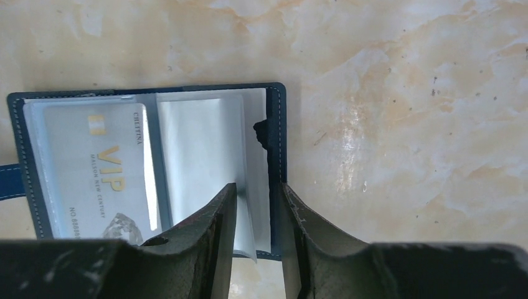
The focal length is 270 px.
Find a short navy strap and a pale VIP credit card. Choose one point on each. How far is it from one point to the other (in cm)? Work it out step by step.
Short navy strap: pixel (12, 185), depth ≈ 16.2 cm
Pale VIP credit card: pixel (98, 133), depth ≈ 15.3 cm
Gap in the image plane ≈ 6.6 cm
Depth gap = 16.2 - 15.3 = 0.9 cm
Total distance = √(gap in the image plane² + depth gap²) = √(6.6² + 0.9²) = 6.7 cm
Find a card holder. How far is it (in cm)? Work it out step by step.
Pixel: (132, 152)
Edges: (22, 173), (285, 171)
Size in pixels = √((285 - 22)² + (173 - 171)²) = 263 px
Actual size ≈ 15.6 cm
Depth = focal length × actual size / size in pixels = 270 × 15.6 / 263 = 16.0 cm
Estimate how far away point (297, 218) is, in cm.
9.3
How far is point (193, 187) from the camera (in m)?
0.164
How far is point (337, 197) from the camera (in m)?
0.169
